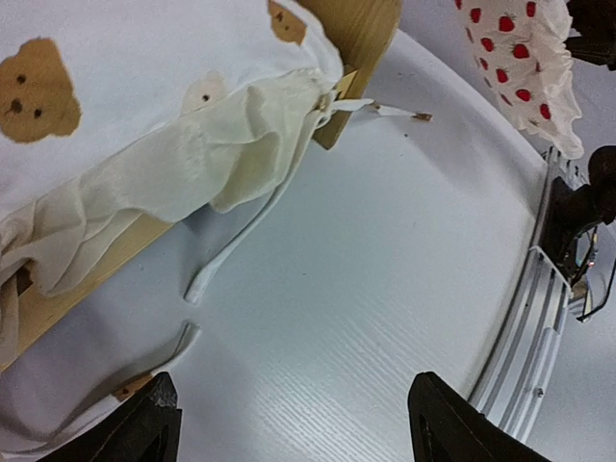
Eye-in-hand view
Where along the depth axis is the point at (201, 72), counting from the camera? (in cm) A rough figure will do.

approximately 14 centimetres

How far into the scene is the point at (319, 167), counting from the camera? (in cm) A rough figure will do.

approximately 32 centimetres

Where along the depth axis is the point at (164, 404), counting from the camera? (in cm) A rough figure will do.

approximately 8 centimetres

